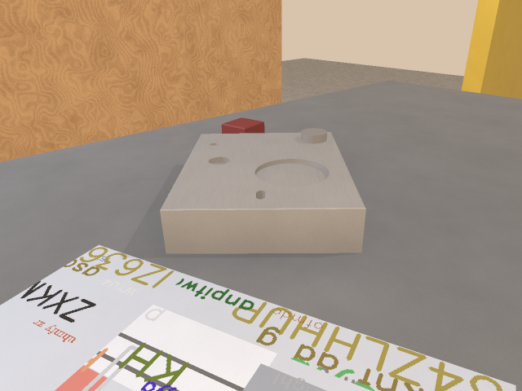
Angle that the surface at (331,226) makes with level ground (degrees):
90
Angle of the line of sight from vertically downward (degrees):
65
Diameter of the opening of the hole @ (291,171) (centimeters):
4.7
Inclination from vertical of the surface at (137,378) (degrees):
90
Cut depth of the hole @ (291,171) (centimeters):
0.3
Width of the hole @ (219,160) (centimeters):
1.5
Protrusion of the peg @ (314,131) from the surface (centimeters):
0.6
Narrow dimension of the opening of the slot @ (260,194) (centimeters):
0.5
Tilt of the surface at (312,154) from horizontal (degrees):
0
